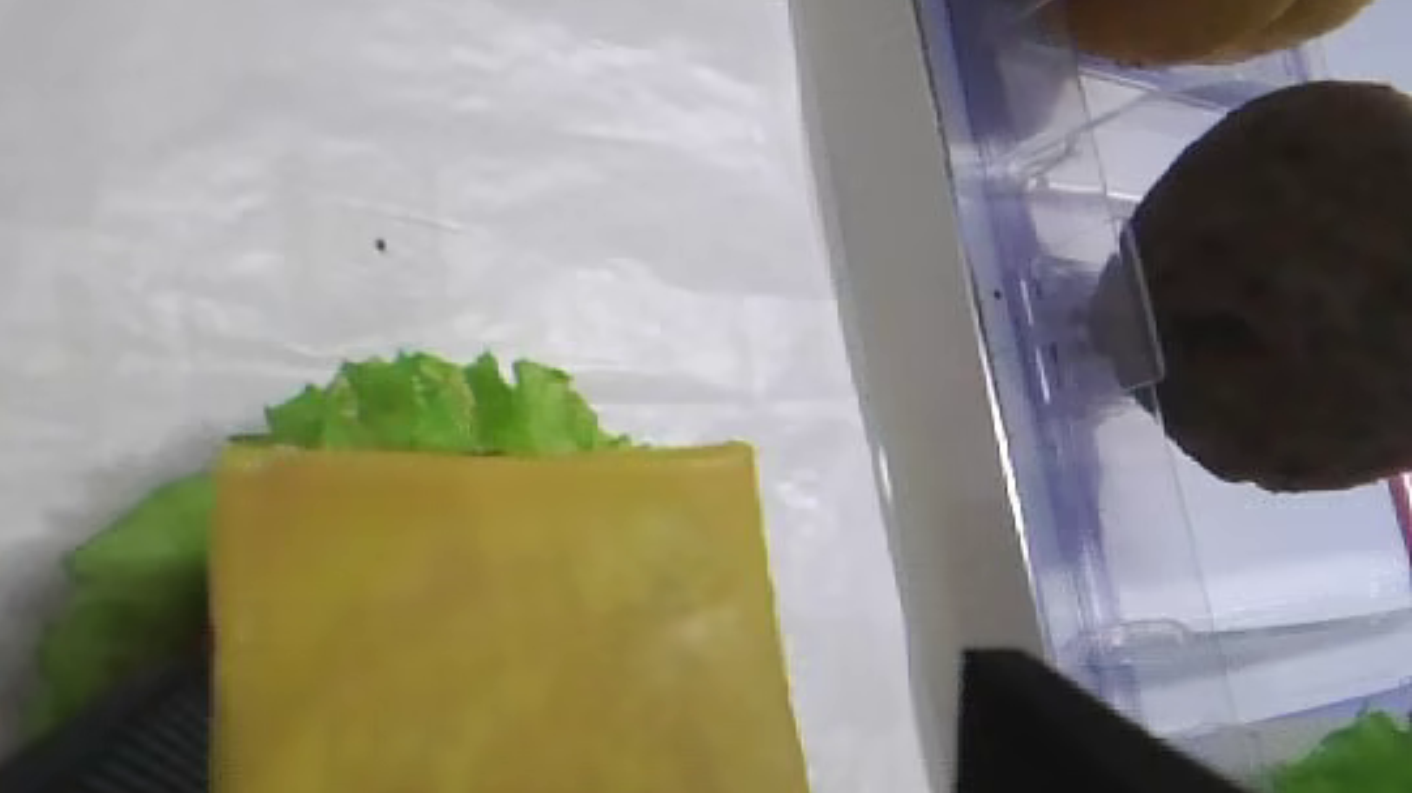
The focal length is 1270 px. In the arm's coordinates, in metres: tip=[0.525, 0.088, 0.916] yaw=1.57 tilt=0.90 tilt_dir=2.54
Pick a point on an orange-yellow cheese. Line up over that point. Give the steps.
Orange-yellow cheese: at (499, 768)
Spot straight below the gripper: (413, 772)
Offset right in the image ≈ 0.011 m
Offset up in the image ≈ 0.001 m
Image right, in the arm's axes = (cos(yaw), sin(yaw)) = (cos(1.57), sin(1.57)) = (0.001, 1.000)
Image up, in the arm's axes = (-sin(yaw), cos(yaw)) = (-1.000, 0.001)
Move = offset right × image right + offset up × image up = 0.011 × (0.001, 1.000) + 0.001 × (-1.000, 0.001) = (-0.001, 0.011) m
Goal = tip + move = (0.525, 0.088) + (-0.001, 0.011) = (0.524, 0.099) m
Distance to move = √((-0.001)² + 0.011²) = 0.011 m
Lined up before moving (within 0.02 m)? 0.011 < 0.02, so yes
